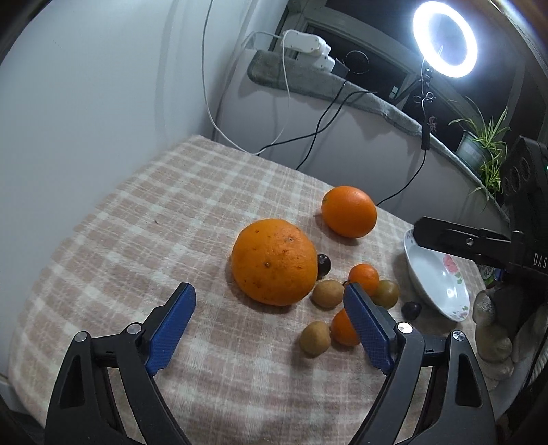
> Distance between pixel <230, 165> and pixel <128, 175> please
[centimetres] Number only.
15.2
> Distance between pixel <269, 68> and pixel <337, 230> please
[centimetres] Number only.
37.1
> Distance between pixel <99, 262> and pixel <281, 406> please
[centimetres] Number only.
18.4
